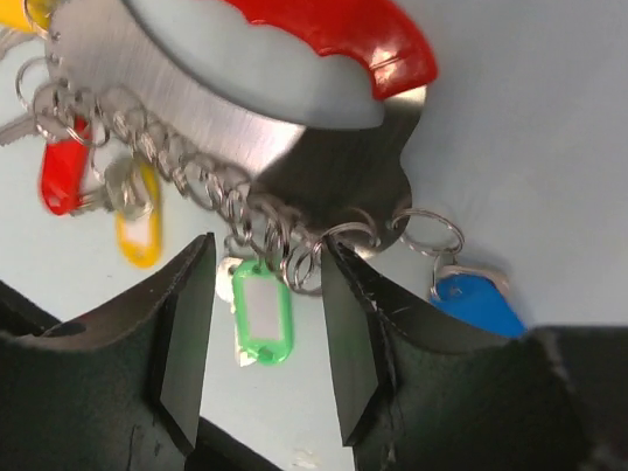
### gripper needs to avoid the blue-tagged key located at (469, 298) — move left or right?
left

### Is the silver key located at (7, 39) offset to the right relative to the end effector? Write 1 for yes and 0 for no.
0

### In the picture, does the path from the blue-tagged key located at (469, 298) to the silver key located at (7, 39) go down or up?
up

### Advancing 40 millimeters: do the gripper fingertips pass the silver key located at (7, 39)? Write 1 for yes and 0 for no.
0

